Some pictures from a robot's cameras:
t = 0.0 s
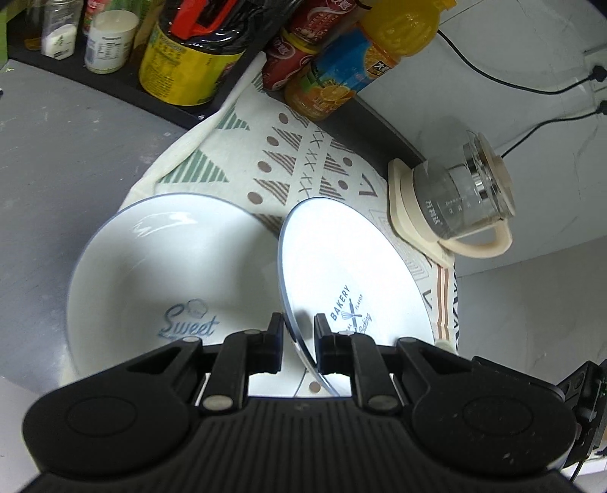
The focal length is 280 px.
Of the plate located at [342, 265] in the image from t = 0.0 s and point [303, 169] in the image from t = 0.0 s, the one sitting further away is point [303, 169] in the image from t = 0.0 s.
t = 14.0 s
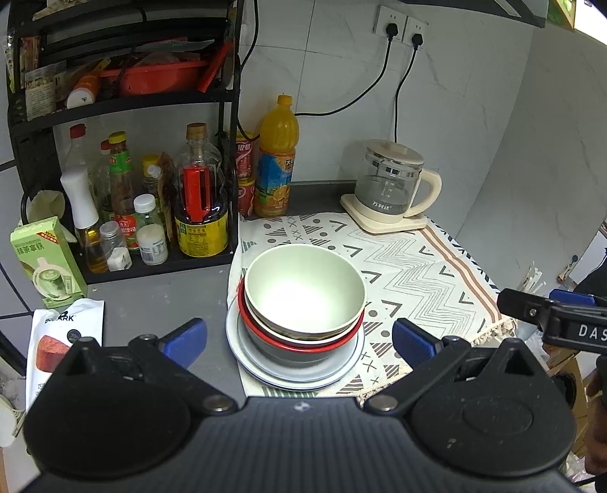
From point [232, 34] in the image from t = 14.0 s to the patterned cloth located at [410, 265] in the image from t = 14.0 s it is 56.3cm.
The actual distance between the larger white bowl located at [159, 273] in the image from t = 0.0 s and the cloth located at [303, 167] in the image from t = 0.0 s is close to 22.6cm.
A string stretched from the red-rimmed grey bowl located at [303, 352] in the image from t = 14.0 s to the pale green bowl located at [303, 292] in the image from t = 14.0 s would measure 12.2cm.
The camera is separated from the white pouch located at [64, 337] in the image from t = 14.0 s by 29.4cm.
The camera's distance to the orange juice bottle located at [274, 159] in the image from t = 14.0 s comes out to 54.8cm.
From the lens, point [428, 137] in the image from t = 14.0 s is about 76.8cm away.
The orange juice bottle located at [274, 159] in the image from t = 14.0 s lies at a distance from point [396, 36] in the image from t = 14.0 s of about 43.7cm.
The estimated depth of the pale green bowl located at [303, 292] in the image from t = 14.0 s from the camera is 40.4cm.
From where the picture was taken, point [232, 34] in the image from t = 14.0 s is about 31.8cm away.
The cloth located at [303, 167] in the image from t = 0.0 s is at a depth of 35.2cm.
